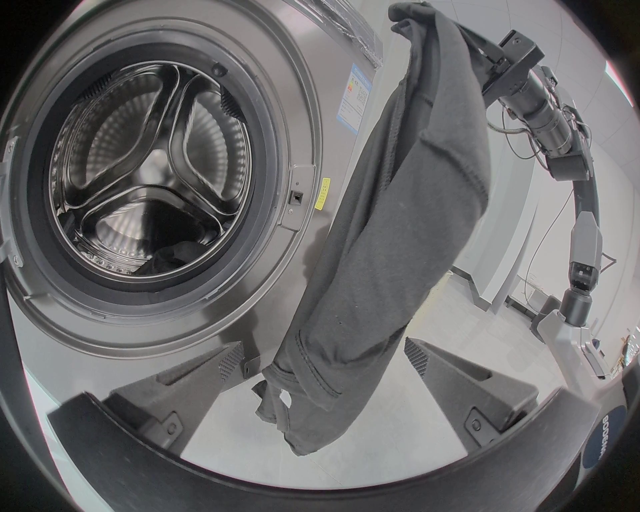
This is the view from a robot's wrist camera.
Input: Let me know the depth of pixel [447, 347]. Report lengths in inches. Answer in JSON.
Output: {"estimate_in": 26.6}
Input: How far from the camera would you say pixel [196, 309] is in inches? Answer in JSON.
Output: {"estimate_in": 8.2}
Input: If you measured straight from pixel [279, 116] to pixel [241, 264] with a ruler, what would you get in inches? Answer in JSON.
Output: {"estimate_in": 8.0}
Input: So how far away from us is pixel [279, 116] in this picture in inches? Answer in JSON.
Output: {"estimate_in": 6.8}
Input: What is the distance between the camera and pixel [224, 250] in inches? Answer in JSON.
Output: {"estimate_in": 10.3}
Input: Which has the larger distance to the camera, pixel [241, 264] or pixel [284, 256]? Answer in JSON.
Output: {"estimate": "pixel [284, 256]"}
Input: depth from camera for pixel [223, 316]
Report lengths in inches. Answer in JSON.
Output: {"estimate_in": 9.9}
